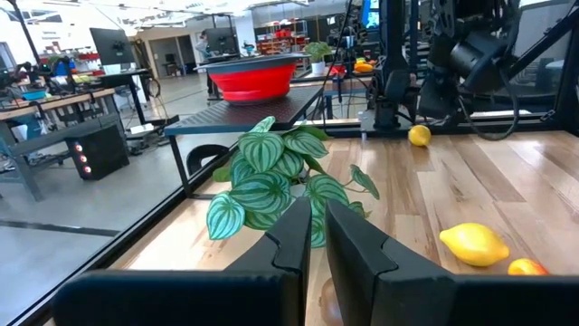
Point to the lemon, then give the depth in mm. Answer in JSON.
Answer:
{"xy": [418, 135], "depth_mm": 671}

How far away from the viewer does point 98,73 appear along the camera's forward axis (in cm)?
350.9

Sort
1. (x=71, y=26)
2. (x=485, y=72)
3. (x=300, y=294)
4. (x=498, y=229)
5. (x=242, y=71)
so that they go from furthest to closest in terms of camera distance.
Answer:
(x=71, y=26) > (x=242, y=71) > (x=485, y=72) > (x=498, y=229) > (x=300, y=294)

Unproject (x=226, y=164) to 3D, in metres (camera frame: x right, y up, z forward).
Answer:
(-0.154, 0.002, 0.699)

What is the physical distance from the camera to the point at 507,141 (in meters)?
0.63

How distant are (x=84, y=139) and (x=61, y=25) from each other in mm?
1530

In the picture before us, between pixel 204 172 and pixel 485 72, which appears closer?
pixel 485 72

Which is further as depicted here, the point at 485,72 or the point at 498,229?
the point at 485,72

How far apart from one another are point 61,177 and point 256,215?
4.04 metres

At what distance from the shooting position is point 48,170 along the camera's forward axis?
3.68 meters

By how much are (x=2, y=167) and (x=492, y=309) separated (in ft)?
15.68

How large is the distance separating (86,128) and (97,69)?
800 mm

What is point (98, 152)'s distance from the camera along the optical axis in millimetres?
3290

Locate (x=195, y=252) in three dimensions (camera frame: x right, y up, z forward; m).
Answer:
(-0.134, -0.122, 0.409)

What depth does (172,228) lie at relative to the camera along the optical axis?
47.4 centimetres

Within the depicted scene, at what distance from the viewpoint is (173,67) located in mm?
4527

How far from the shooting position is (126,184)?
10.012ft

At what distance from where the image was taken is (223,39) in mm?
3937
